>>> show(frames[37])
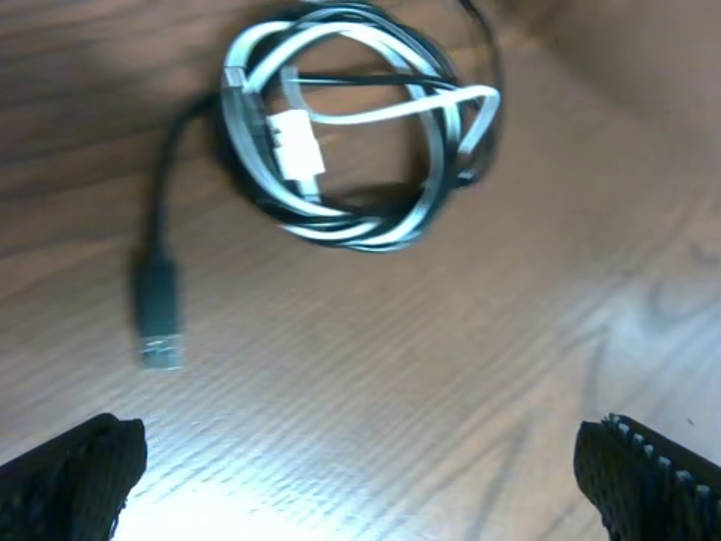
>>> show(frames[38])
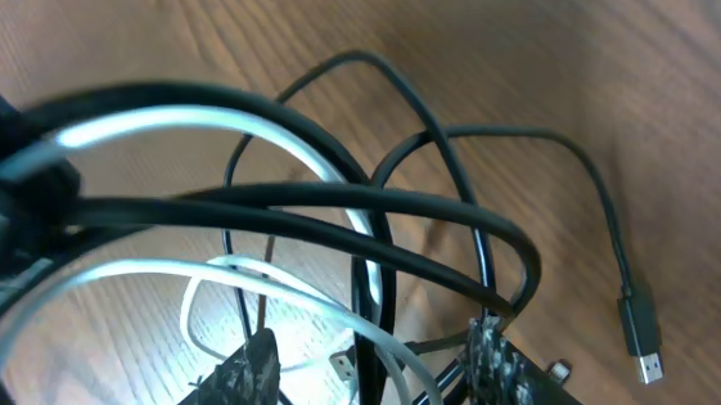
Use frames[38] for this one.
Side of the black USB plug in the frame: right.
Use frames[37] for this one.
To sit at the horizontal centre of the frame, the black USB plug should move right.
